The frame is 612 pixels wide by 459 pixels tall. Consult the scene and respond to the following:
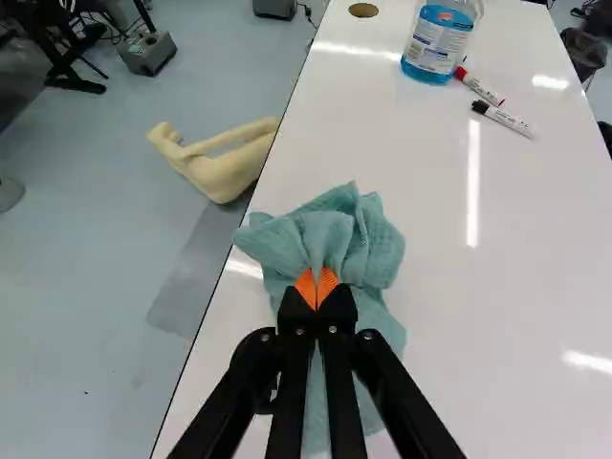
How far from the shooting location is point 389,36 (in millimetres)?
537

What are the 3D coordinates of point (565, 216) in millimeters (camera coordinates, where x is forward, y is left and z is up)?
(343, -386, 34)

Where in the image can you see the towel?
[374, 251]

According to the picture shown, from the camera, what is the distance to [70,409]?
2.829 ft

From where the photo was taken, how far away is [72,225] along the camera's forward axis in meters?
1.195

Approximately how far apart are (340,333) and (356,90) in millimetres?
492

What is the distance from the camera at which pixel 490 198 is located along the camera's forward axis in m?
0.357

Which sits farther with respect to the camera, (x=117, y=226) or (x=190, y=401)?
(x=117, y=226)

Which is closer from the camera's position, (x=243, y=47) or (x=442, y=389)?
(x=442, y=389)

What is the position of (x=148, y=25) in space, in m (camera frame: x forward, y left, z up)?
(1.591, 1.217, 1.555)

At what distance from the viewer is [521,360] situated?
267mm

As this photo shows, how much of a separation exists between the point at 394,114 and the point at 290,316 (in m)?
0.446

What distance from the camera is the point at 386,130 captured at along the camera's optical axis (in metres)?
0.417

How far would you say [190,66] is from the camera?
1730mm

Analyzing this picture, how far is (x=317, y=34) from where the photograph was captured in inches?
21.25

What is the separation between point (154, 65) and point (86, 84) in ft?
1.740

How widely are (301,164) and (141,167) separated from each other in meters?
1.425

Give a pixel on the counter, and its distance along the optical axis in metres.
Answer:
(520, 258), 0.318 metres

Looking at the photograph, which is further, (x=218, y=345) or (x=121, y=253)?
(x=121, y=253)
